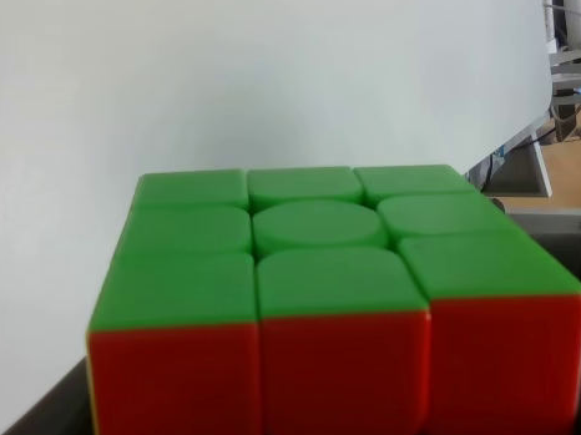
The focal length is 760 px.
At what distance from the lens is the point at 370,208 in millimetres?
109

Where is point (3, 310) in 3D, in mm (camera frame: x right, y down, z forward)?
(-131, 43, 352)

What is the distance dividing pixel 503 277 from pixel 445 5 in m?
0.610

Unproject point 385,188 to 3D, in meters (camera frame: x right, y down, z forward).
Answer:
(0.014, -0.004, 0.111)

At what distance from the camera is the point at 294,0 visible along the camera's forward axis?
0.501 m

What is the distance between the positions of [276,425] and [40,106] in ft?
1.043

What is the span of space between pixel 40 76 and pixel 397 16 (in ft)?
1.047

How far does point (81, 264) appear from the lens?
384 mm

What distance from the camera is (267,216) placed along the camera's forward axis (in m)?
0.099

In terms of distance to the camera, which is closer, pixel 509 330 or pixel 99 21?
pixel 509 330

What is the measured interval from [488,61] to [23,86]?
0.479 m

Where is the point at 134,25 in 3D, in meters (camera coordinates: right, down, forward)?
(-0.082, -0.101, 0.404)

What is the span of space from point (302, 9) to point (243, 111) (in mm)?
90

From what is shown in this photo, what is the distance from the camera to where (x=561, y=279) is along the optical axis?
3.13 inches

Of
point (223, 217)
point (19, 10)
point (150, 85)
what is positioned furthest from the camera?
point (150, 85)

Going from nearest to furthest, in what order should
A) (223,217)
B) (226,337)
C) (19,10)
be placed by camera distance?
(226,337)
(223,217)
(19,10)

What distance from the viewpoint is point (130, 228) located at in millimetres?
96

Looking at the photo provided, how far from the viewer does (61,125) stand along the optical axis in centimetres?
37.3

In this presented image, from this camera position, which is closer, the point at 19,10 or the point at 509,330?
the point at 509,330

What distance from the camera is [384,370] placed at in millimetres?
76

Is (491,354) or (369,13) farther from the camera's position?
(369,13)

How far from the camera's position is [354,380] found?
7.7 centimetres

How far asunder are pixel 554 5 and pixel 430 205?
5.405 feet
